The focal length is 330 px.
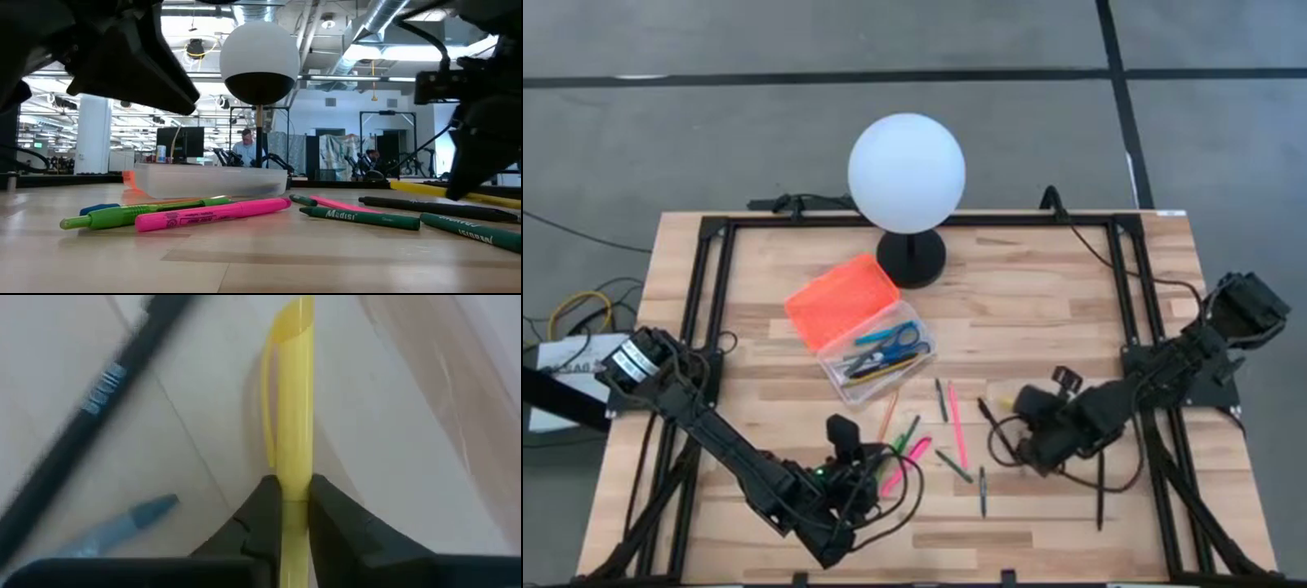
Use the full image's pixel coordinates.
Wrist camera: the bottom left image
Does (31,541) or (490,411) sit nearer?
(31,541)

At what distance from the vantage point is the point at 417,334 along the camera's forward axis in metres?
0.133

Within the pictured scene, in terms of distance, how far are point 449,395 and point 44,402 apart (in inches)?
5.85

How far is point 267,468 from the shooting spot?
12.0 cm

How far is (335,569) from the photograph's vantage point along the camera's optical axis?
7.1 centimetres

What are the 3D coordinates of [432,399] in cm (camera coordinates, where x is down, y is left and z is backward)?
(-1.7, -6.8, -13.2)

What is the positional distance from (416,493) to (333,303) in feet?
0.262

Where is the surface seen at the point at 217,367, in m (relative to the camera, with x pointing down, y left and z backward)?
(-0.027, 0.015, -0.120)

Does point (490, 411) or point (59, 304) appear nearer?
point (59, 304)

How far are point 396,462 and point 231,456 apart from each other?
6.3 cm

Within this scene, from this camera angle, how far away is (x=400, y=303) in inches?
5.23

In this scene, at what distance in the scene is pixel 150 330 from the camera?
0.370 feet

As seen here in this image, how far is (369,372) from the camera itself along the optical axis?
12.8 centimetres

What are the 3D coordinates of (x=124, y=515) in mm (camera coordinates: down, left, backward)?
(24, 45, -110)

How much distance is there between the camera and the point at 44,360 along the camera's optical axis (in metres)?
0.111

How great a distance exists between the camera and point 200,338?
0.120 m

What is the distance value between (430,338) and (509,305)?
0.134 ft

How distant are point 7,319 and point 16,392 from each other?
0.026m

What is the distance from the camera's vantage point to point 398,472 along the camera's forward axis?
5.00 inches

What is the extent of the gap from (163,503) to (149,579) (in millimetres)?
79
